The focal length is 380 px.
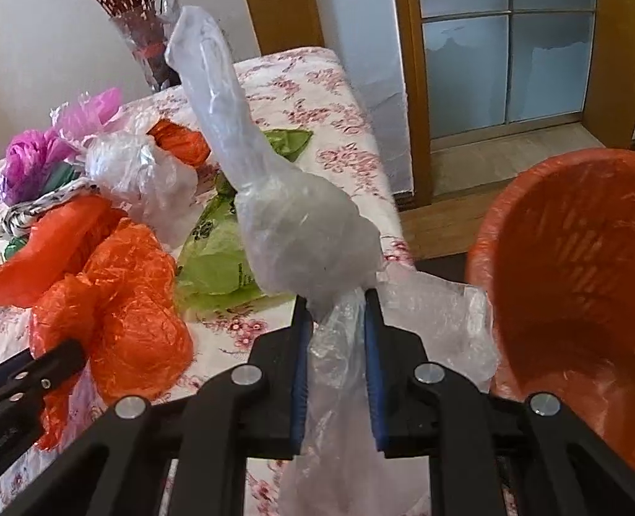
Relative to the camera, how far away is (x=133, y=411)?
0.069 metres

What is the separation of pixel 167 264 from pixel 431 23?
4.219 feet

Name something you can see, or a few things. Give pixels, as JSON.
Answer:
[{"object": "clear plastic bag", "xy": [306, 232]}]

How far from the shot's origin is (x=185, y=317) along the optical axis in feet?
0.727

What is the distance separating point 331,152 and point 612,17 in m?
1.538

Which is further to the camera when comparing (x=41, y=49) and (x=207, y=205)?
(x=41, y=49)

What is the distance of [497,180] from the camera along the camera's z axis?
4.310ft

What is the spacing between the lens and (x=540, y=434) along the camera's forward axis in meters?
0.058

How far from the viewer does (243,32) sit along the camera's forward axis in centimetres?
81.3

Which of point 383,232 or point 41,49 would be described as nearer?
point 383,232

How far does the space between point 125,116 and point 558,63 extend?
64.62 inches

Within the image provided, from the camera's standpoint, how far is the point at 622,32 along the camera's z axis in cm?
90.7

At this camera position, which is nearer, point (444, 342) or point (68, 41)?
point (444, 342)

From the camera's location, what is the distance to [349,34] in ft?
2.793

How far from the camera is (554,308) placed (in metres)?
0.366

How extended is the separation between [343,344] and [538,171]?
0.760ft

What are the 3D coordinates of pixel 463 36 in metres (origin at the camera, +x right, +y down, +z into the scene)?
(0.529, -0.792, 1.135)

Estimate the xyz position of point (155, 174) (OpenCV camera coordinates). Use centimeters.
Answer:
(-11.2, -5.5, 24.0)
